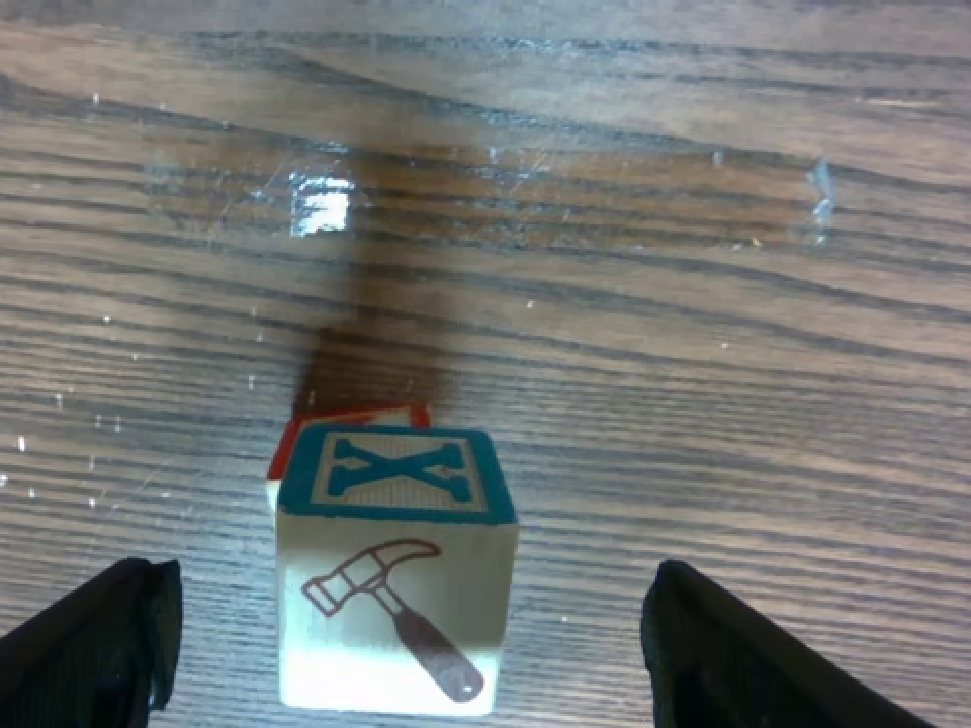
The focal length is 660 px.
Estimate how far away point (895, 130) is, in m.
0.120
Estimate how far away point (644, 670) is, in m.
0.159
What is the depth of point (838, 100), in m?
0.119
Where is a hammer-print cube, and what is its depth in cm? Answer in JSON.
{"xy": [397, 516], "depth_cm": 8.3}
